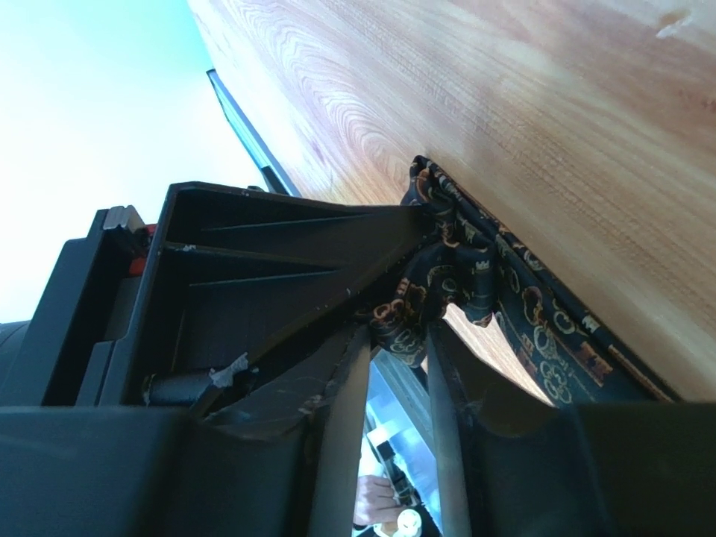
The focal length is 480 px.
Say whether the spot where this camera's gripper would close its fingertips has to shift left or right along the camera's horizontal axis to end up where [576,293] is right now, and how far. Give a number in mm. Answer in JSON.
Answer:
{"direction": "right", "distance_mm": 44}

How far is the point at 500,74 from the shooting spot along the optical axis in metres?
0.104

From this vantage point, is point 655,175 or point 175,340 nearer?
point 655,175

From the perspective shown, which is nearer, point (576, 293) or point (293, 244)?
point (576, 293)

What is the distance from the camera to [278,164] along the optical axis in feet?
1.666

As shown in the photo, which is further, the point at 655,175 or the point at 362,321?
the point at 362,321

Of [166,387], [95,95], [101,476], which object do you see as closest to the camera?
[101,476]

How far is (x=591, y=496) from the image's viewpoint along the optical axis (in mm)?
31

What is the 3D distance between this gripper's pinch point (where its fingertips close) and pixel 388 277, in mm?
16

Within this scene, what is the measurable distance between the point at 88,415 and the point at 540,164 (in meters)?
0.099

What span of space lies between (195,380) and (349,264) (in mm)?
53

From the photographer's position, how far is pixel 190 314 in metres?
0.135

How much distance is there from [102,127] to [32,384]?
0.640 meters

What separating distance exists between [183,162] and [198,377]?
0.659 metres

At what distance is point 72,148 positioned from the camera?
650mm

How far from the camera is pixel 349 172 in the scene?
26.1 centimetres

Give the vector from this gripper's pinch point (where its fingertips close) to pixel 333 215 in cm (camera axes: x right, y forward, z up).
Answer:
(-1.9, 0.5, 3.3)

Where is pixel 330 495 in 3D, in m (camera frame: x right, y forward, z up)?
(-0.005, 0.084, -0.039)

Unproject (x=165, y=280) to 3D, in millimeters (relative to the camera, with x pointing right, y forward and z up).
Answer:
(-50, 129, -3)

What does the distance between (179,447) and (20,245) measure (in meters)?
0.773

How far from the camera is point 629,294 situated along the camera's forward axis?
0.099 metres

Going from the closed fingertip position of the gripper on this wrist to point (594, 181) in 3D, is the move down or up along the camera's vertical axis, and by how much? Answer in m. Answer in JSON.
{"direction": "up", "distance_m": 0.034}

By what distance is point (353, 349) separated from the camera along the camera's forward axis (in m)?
0.114

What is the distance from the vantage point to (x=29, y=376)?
0.109 metres

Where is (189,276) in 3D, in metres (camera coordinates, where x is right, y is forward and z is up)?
(-0.047, 0.139, -0.002)

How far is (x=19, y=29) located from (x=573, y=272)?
2.238 ft

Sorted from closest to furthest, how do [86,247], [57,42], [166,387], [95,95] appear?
[166,387], [86,247], [57,42], [95,95]
